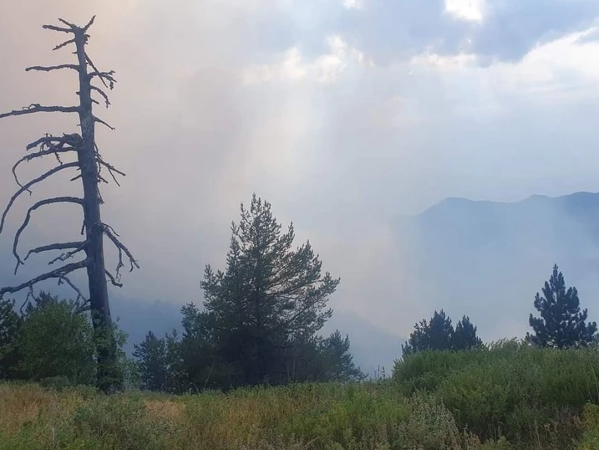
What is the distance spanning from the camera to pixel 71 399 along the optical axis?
30.3 ft

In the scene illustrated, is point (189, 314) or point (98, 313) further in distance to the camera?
point (189, 314)

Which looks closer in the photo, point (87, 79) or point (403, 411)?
point (403, 411)

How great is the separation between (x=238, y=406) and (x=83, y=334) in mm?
7820

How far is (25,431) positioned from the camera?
5.63 metres

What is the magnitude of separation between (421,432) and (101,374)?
1137 centimetres

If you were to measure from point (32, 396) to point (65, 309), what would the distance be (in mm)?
4758

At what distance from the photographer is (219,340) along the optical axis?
26774 mm

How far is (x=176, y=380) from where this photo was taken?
26610mm

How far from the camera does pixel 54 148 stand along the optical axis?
16817 millimetres

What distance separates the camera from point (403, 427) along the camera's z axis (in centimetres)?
593

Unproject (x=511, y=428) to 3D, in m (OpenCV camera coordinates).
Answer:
(2.30, 2.20, 6.80)

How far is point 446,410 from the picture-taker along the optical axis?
684 centimetres

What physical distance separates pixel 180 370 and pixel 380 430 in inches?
895

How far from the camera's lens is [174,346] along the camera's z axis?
28.5 m

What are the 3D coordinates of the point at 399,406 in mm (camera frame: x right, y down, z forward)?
(1079, 1957, 6742)

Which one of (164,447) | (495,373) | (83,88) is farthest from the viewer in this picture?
(83,88)

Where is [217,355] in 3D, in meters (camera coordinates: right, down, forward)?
(-3.47, 5.51, 26.47)

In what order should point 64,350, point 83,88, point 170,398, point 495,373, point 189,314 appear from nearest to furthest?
point 495,373 < point 170,398 < point 64,350 < point 83,88 < point 189,314

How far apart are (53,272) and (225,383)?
10564mm

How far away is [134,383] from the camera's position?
15956mm

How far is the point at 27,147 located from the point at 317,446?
43.3ft

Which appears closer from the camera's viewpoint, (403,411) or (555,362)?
(403,411)
